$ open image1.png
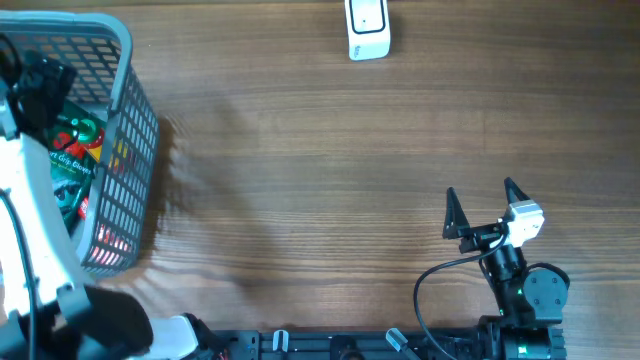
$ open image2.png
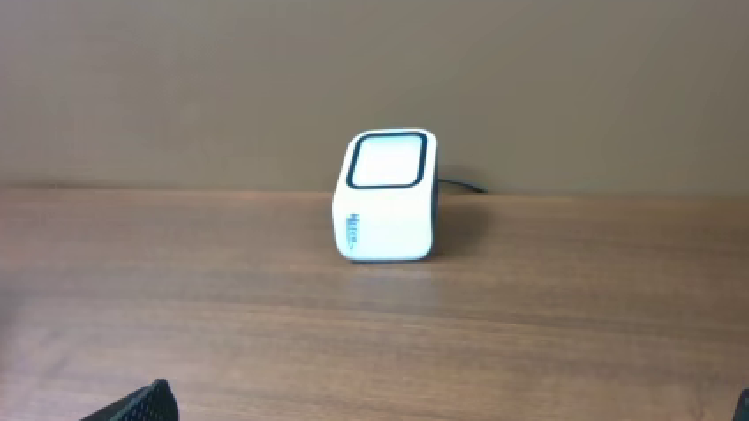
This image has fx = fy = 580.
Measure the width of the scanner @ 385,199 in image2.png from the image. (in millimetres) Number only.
93
